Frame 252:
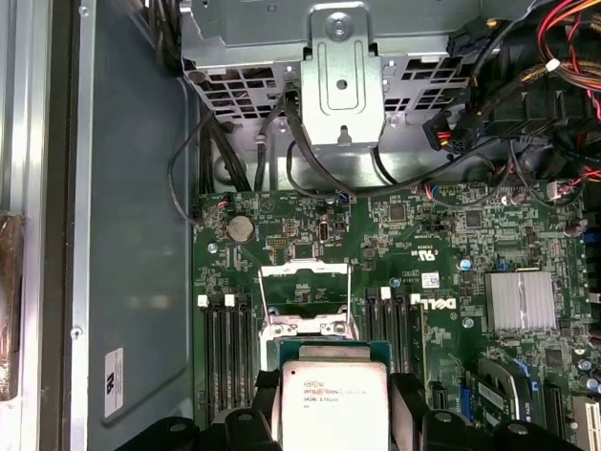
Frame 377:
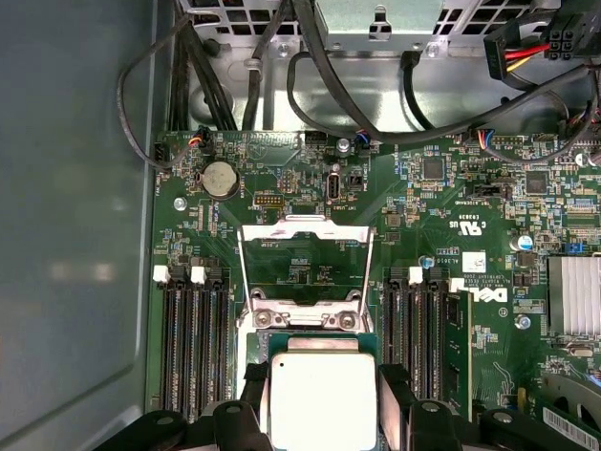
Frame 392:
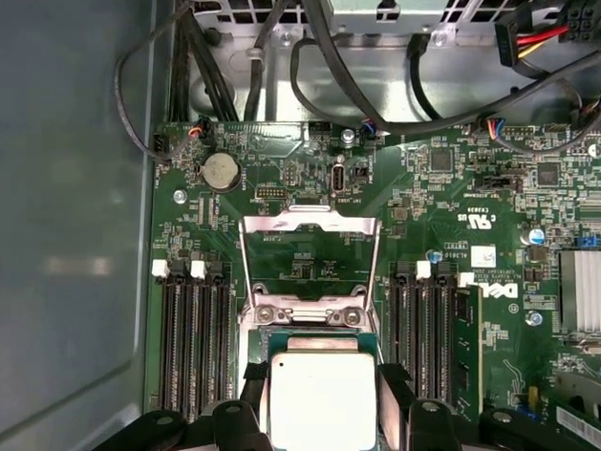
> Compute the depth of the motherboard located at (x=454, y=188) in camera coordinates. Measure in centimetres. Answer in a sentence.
The distance from the camera to the motherboard located at (x=454, y=188) is 20.8 cm.
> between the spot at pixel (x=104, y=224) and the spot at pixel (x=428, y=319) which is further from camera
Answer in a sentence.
In this photo, of the spot at pixel (x=104, y=224) and the spot at pixel (x=428, y=319), the more distant one is the spot at pixel (x=428, y=319).
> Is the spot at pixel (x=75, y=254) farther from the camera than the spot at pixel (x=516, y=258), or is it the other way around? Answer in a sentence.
Between the spot at pixel (x=75, y=254) and the spot at pixel (x=516, y=258), the greater distance from the camera belongs to the spot at pixel (x=516, y=258).
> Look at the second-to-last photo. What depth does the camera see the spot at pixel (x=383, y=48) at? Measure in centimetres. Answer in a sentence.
The depth of the spot at pixel (x=383, y=48) is 15.1 cm.
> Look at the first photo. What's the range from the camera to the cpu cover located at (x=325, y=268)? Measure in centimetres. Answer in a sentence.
The distance from the camera to the cpu cover located at (x=325, y=268) is 29.3 cm.
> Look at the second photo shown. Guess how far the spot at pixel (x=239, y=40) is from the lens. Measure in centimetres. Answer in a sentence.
Measured from the camera, the spot at pixel (x=239, y=40) is 23.8 cm away.
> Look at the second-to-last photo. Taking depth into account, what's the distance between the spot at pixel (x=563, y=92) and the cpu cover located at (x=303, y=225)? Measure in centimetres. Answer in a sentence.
The estimated distance from the cpu cover located at (x=303, y=225) to the spot at pixel (x=563, y=92) is 17.0 cm.
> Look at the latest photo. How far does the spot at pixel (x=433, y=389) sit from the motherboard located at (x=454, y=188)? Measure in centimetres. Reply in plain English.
Straight-line distance, the motherboard located at (x=454, y=188) to the spot at pixel (x=433, y=389): 10.9 cm.
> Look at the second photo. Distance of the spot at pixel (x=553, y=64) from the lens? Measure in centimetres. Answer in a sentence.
Relative to the camera, the spot at pixel (x=553, y=64) sits at a depth of 23.1 cm.
